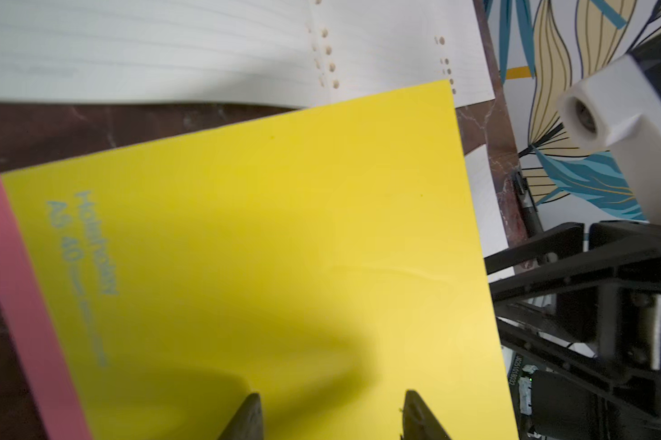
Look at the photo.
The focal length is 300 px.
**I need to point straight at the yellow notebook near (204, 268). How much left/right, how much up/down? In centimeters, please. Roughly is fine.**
4 centimetres to the left; 4 centimetres up

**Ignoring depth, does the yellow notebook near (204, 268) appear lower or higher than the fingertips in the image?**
higher

